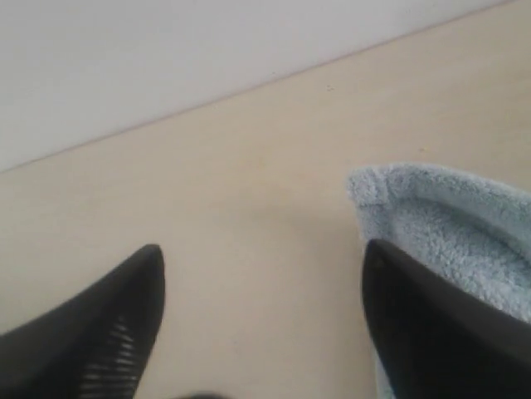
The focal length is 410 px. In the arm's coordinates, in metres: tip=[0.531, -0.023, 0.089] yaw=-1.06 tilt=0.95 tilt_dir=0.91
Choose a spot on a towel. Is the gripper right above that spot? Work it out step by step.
Towel: pixel (461, 222)
Where the gripper would land: (372, 336)
Error right in the picture ≈ 0.052 m
Error up in the picture ≈ 0.049 m
Picture right, in the arm's axes = (cos(yaw), sin(yaw)) = (cos(-1.06), sin(-1.06)) = (0.489, -0.872)
Picture up, in the arm's axes = (-sin(yaw), cos(yaw)) = (0.872, 0.489)
Move = error right × picture right + error up × picture up = 0.052 × (0.489, -0.872) + 0.049 × (0.872, 0.489) = (0.068, -0.021) m
Target = tip + move = (0.531, -0.023) + (0.068, -0.021) = (0.599, -0.044) m
Distance to move = √(0.068² + (-0.021)²) = 0.071 m
Lined up (within 0.02 m)? 0.071 ≥ 0.02, so no
